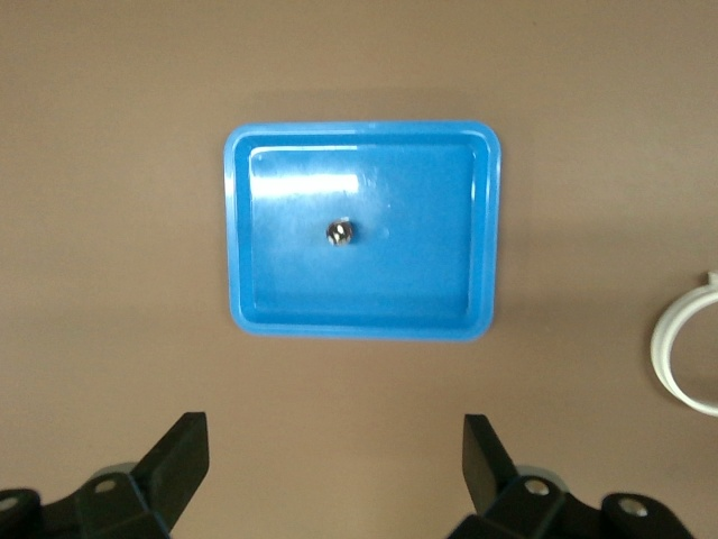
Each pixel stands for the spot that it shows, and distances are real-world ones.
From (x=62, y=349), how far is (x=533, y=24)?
76.0cm

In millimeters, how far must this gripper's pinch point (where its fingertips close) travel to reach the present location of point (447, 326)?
408

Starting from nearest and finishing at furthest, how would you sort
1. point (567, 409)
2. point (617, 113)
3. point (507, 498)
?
point (507, 498) < point (617, 113) < point (567, 409)

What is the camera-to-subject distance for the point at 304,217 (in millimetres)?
564

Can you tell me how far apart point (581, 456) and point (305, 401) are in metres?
0.383

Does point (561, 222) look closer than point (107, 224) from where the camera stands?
Yes

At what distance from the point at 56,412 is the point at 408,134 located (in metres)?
0.639

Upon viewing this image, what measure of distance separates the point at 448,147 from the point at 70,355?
0.599m

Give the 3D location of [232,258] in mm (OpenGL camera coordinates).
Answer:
(-166, 20, -555)

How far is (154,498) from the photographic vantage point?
11.3 cm

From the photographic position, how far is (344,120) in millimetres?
542

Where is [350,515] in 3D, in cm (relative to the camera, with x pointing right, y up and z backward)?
(-1.7, -34.9, -62.5)

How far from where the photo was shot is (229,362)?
1.979 feet

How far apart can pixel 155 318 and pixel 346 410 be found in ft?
0.964

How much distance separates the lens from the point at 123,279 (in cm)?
59.6

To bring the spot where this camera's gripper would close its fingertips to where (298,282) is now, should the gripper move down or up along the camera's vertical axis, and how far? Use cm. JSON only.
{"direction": "up", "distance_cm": 5.2}

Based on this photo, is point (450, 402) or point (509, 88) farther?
point (450, 402)

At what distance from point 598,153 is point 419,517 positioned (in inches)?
21.38

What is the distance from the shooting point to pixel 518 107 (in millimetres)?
524

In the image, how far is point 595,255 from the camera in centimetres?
54.4

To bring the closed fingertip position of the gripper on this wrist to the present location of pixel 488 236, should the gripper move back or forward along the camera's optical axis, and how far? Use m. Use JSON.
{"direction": "forward", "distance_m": 0.362}

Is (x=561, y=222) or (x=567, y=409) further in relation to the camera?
(x=567, y=409)

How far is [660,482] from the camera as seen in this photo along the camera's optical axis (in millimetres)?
582

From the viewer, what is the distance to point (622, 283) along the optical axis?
1.793 feet

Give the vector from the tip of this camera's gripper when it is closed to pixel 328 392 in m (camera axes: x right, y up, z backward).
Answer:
(-0.037, -0.100, -0.434)

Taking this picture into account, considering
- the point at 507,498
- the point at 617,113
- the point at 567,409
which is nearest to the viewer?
the point at 507,498

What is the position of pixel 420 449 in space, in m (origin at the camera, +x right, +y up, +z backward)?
(0.080, -0.243, -0.601)
